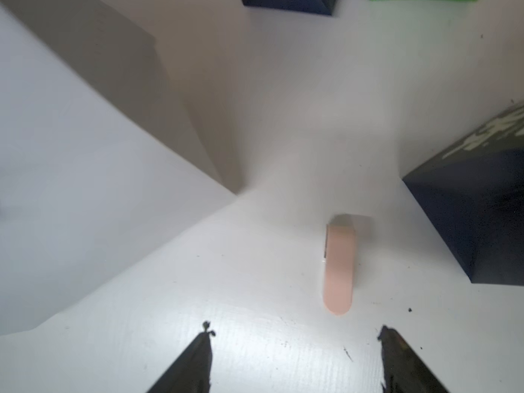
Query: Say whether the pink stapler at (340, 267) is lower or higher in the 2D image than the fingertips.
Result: Higher.
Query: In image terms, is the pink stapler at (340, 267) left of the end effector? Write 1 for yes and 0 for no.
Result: 0
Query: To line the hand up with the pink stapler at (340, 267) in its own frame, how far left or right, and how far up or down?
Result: 4.1 cm to the right, then 5.8 cm down.
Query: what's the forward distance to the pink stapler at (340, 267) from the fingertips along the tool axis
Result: Around 11.3 cm.
